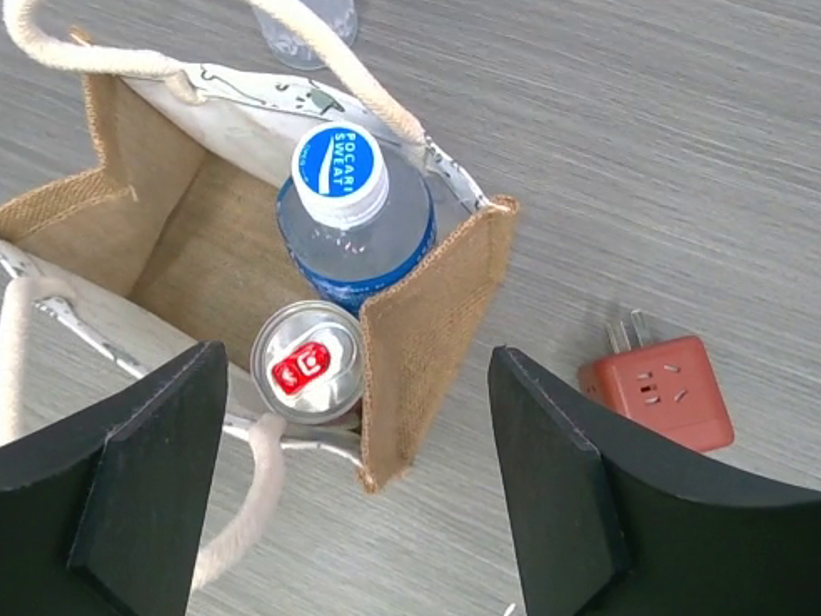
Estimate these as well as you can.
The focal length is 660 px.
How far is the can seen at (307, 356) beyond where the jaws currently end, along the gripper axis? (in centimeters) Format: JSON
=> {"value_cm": 6.8}
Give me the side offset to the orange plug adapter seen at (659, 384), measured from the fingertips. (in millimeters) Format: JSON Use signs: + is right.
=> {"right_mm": 148}
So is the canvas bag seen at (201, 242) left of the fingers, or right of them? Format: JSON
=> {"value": "left"}
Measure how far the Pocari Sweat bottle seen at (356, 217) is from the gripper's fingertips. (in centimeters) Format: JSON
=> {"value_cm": 7.9}
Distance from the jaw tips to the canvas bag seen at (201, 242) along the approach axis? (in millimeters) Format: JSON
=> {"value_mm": 209}
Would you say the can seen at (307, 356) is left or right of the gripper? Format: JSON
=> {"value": "left"}
